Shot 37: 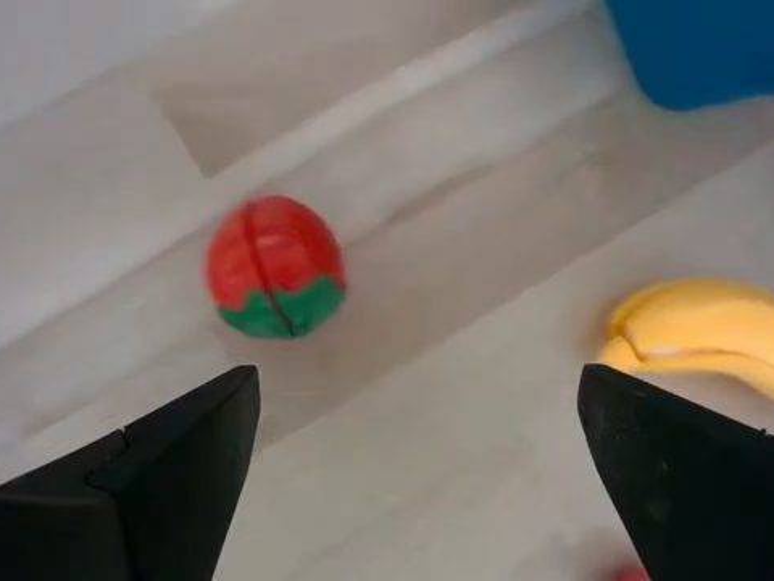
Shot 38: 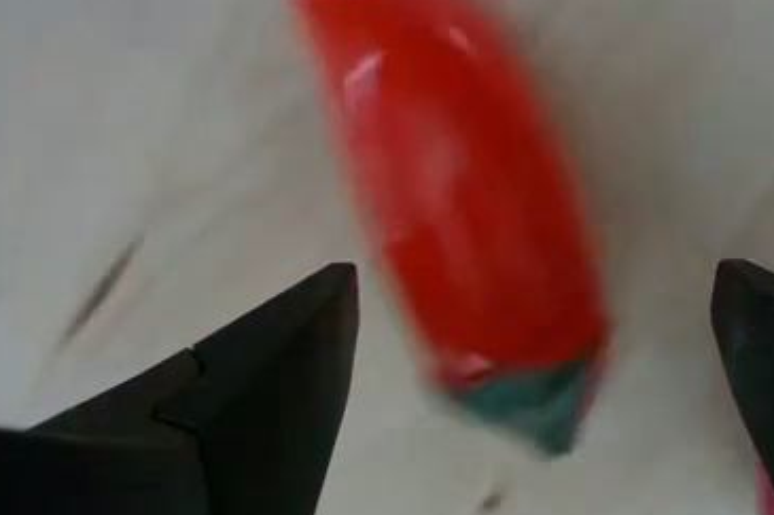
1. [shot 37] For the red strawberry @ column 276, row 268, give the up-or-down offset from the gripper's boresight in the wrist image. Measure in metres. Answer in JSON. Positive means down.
{"down_m": -0.015}
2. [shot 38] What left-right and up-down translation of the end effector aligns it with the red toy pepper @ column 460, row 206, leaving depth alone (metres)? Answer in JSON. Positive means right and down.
{"right_m": -0.009, "down_m": -0.020}
